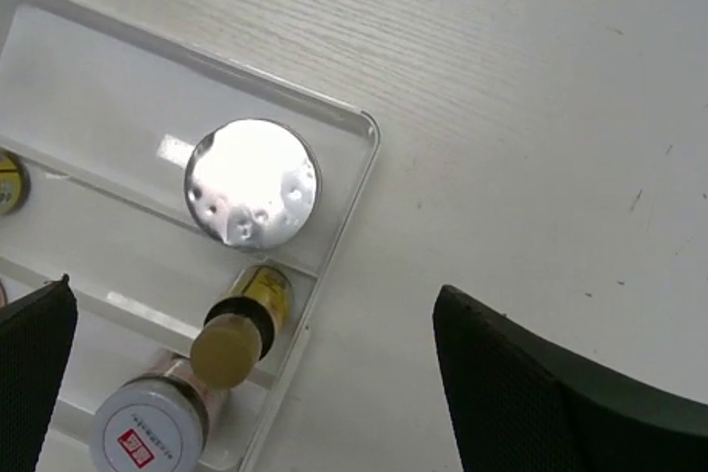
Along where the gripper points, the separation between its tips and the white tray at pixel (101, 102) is twenty-four centimetres.
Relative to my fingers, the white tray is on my left.
